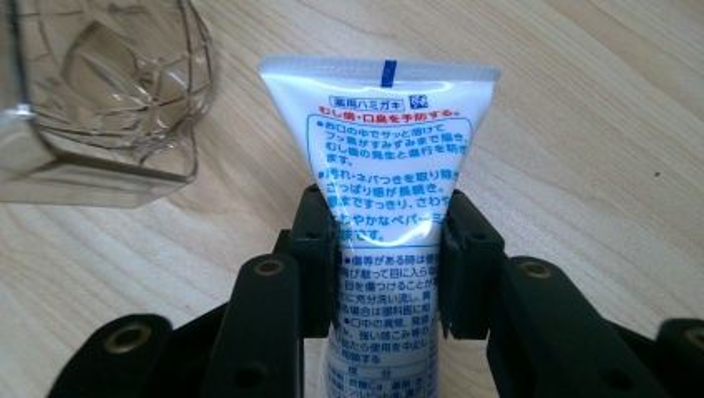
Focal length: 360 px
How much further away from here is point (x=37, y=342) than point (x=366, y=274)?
Around 55 mm
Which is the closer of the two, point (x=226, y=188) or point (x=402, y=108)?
Point (x=402, y=108)
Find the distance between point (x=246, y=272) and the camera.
Around 70 mm
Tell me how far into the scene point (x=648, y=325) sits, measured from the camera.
Around 136 mm
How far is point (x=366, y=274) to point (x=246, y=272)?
Around 27 mm
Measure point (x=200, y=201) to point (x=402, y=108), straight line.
Around 99 mm
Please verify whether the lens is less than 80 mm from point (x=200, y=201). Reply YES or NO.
NO
